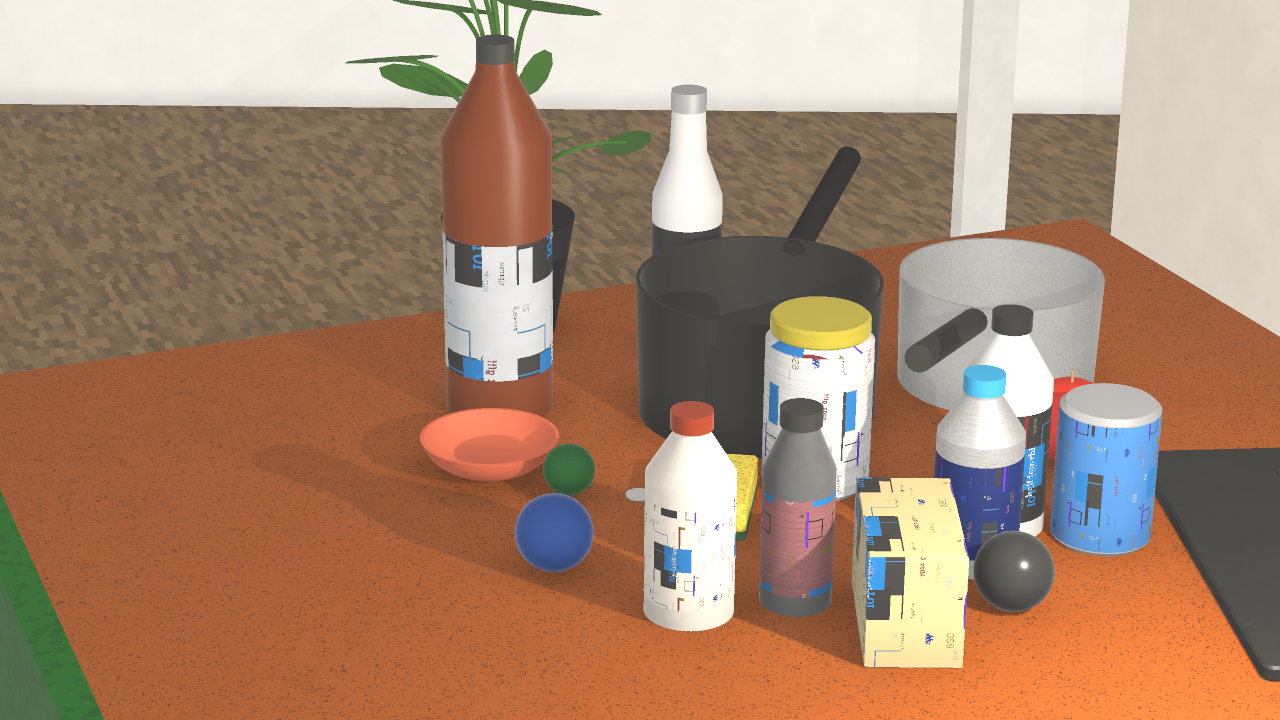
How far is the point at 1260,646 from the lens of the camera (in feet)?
5.961

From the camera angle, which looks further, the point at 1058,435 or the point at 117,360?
the point at 117,360

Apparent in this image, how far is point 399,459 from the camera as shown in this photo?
2.110 metres

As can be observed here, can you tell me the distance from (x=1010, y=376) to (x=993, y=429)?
6.3 cm

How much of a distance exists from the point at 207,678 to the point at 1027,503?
0.614 m

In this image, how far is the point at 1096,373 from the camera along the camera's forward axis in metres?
2.281

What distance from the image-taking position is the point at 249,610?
187.8cm

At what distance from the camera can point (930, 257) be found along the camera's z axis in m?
2.294

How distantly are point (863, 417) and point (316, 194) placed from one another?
269.2cm

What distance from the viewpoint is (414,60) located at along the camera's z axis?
2.272 metres

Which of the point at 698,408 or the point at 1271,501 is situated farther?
the point at 1271,501

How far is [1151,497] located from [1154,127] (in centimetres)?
202.5

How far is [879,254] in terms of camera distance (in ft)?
8.339

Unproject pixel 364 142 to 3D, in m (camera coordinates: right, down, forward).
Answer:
(-0.500, -0.395, 4.863)

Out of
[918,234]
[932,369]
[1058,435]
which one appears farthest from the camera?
[918,234]

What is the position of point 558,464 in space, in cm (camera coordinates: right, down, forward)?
(-6.2, 7.9, 203.1)

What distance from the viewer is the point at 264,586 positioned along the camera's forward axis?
1.911 metres
